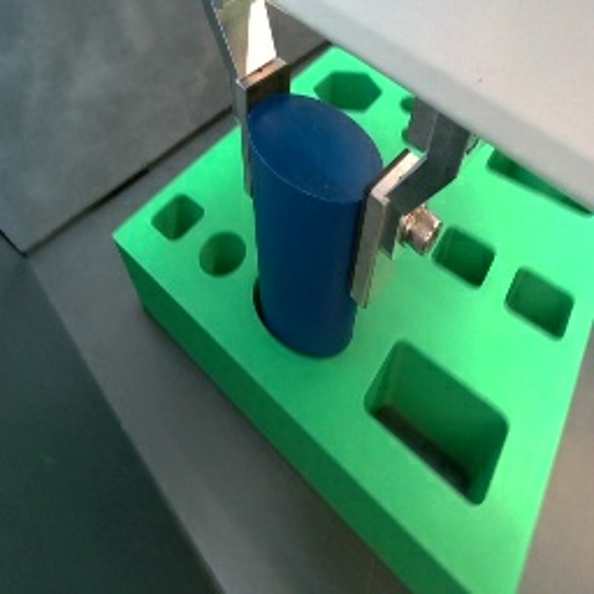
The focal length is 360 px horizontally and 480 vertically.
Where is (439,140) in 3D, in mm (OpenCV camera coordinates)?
(39, -31, 93)

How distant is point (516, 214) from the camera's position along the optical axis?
20.5 centimetres

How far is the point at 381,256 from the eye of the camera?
0.412 ft

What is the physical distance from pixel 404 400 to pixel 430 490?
0.058m

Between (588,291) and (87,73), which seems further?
(87,73)

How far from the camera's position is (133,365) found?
0.228 meters

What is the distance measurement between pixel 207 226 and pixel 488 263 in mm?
159

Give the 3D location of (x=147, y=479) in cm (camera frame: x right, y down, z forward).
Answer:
(-7.6, 7.1, 19.2)

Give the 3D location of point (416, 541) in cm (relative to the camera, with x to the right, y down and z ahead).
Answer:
(4.5, 6.5, 12.9)

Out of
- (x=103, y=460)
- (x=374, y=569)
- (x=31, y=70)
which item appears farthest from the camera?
(x=31, y=70)

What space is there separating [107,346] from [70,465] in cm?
5.9

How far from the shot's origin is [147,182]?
31.9 centimetres

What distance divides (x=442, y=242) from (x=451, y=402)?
75 millimetres

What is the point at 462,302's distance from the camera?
0.582 feet

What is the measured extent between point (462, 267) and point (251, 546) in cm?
16.3

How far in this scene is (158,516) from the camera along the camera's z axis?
18.3cm

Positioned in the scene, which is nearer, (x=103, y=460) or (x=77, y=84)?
(x=103, y=460)

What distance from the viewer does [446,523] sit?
131mm

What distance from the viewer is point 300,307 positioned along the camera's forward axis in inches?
5.87

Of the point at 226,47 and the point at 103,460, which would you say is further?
the point at 103,460

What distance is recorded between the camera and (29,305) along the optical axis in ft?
0.827

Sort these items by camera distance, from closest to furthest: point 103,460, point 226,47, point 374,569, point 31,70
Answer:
point 226,47, point 374,569, point 103,460, point 31,70

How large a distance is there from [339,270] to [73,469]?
0.169 m
